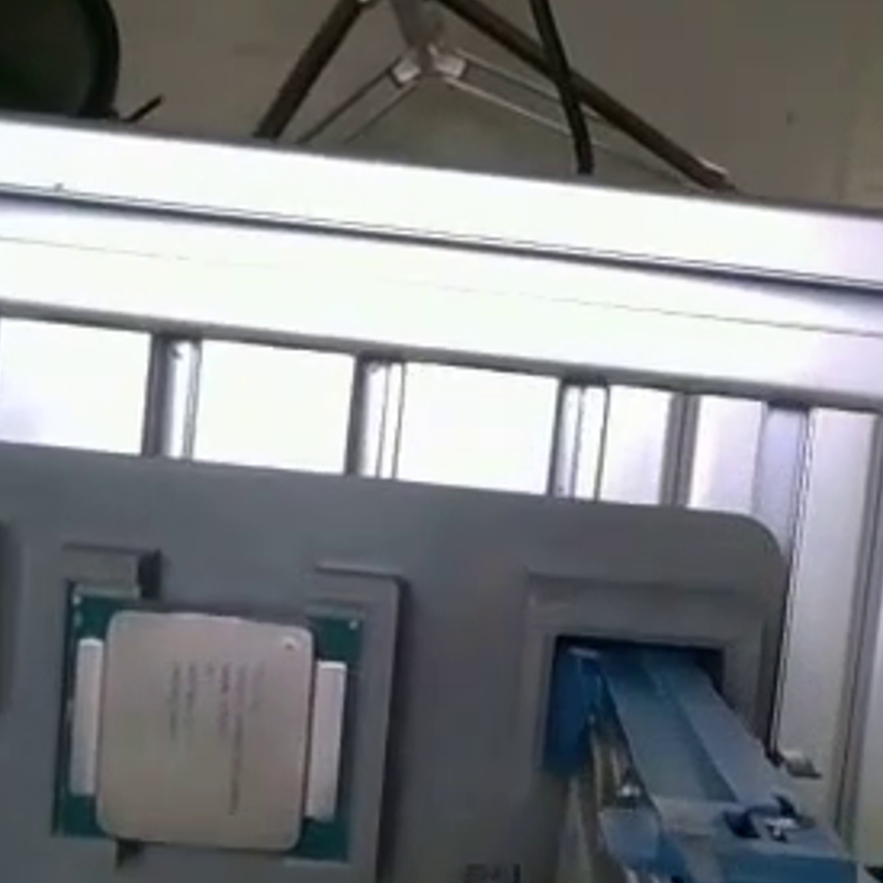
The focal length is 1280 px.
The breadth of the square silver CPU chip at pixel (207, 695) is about 3.7cm.
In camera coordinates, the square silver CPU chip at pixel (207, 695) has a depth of 22.6cm.
